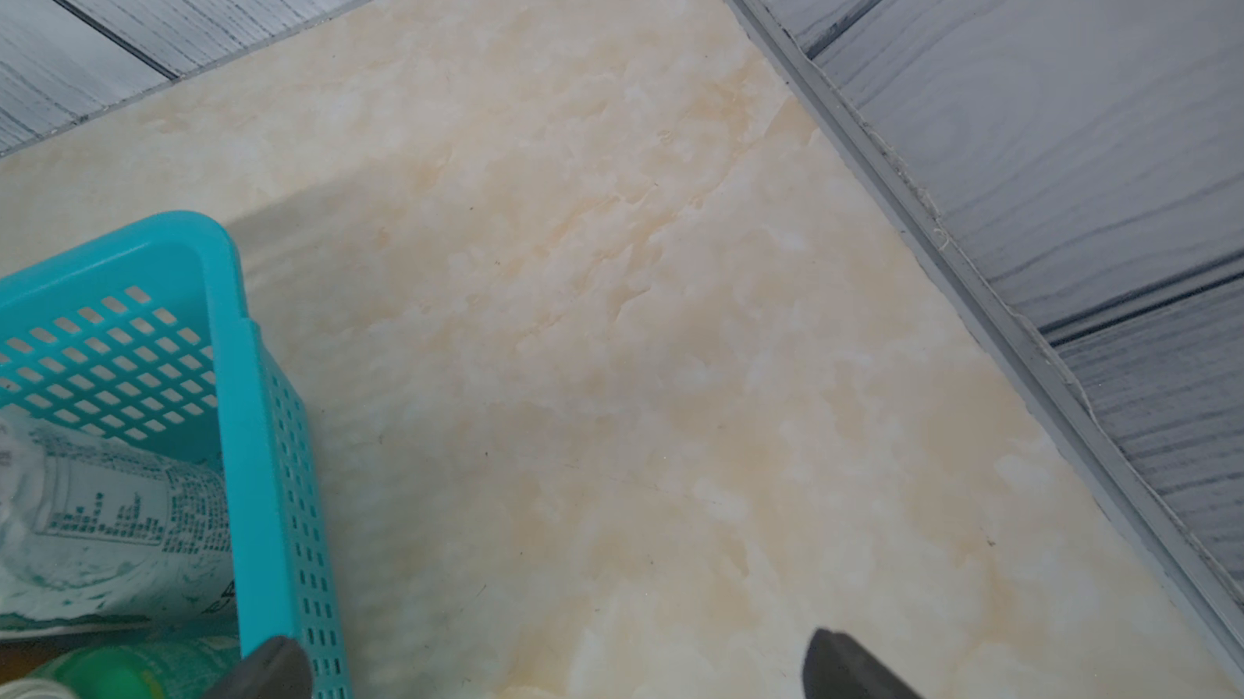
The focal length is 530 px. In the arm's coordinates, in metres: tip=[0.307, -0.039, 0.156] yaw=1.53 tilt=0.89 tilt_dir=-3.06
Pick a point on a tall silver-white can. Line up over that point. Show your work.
Tall silver-white can: pixel (62, 528)
Where the gripper would land: (611, 612)
Error right in the picture ≈ -0.145 m
Error up in the picture ≈ 0.021 m
Picture right, in the arm's axes = (cos(yaw), sin(yaw)) = (cos(1.53), sin(1.53)) = (0.041, 0.999)
Picture up, in the arm's axes = (-sin(yaw), cos(yaw)) = (-0.999, 0.041)
Move = error right × picture right + error up × picture up = -0.145 × (0.041, 0.999) + 0.021 × (-0.999, 0.041) = (-0.027, -0.144) m
Target = tip + move = (0.307, -0.039) + (-0.027, -0.144) = (0.280, -0.183) m
Distance to move = √((-0.027)² + (-0.144)²) = 0.147 m
Lined up before the move (within 0.02 m)? 0.147 ≥ 0.02, so no
